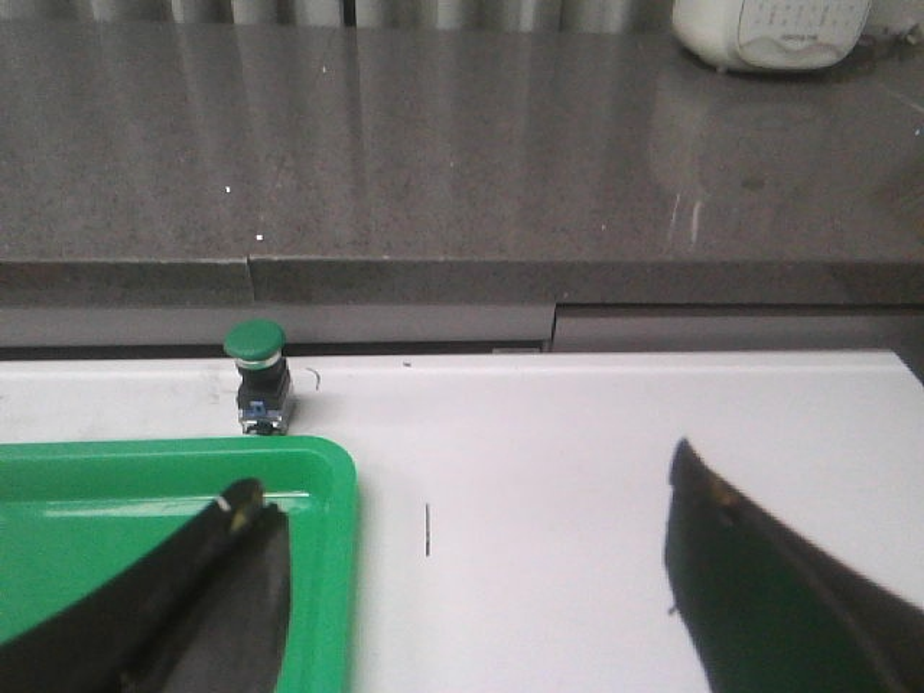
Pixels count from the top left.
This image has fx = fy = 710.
distance from camera to the green button? Answer: 18.2 inches
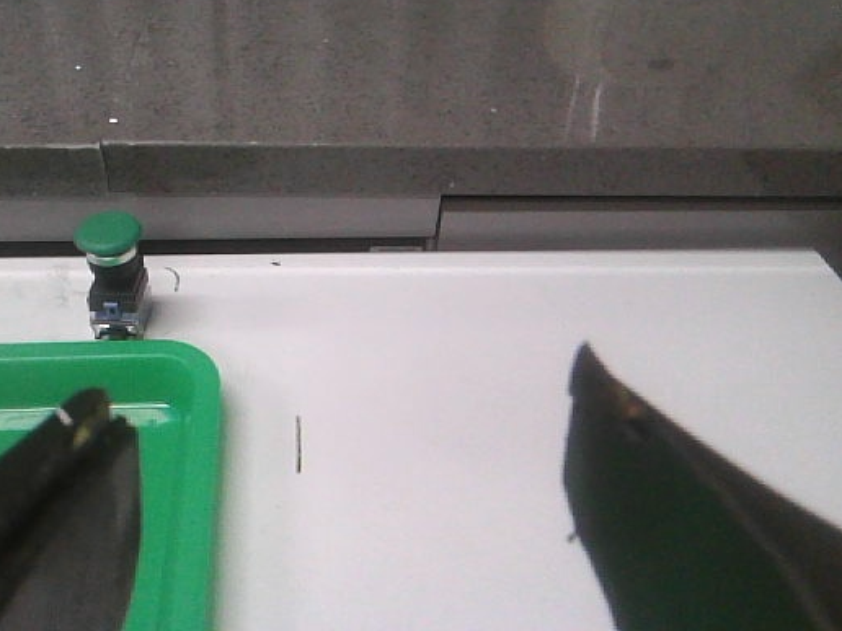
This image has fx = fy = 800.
distance from camera to the green button? Answer: 18.6 inches
